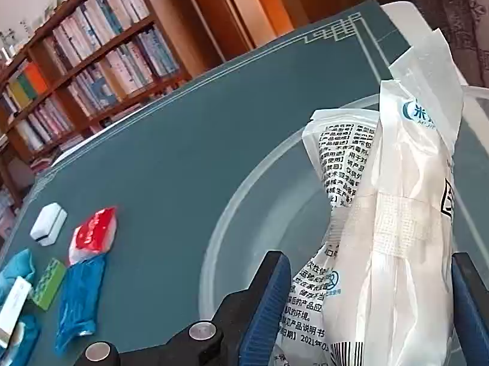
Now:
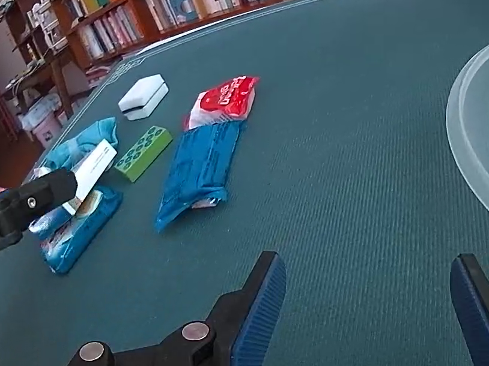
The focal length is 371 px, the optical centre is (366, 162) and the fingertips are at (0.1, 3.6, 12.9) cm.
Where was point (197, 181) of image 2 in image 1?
[72, 318]
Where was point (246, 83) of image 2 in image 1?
[107, 216]
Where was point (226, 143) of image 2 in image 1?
[93, 278]
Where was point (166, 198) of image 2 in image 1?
[59, 331]
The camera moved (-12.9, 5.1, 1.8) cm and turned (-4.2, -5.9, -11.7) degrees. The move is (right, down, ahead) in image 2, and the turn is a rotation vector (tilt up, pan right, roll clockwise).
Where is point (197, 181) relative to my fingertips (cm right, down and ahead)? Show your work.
Match in image 1: (72, 318)
Lens distortion: too large to triangulate
Estimated depth ≈ 23.0 cm
Right of the camera ≈ -11.3 cm
Down from the camera ≈ 1.2 cm
Offset = (right, down, depth) - fingertips = (-11.3, 1.2, 23.0) - (0.1, 3.6, 12.9) = (-11.4, -2.4, 10.1) cm
Is that point where the fingertips would close? no
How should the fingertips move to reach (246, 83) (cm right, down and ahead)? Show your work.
Match in image 1: (107, 216)
Lens distortion: too large to triangulate
Estimated depth ≈ 31.1 cm
Right of the camera ≈ -10.6 cm
Down from the camera ≈ -7.0 cm
Offset = (right, down, depth) - fingertips = (-10.6, -7.0, 31.1) - (0.1, 3.6, 12.9) = (-10.7, -10.6, 18.2) cm
Is that point where the fingertips would close? no
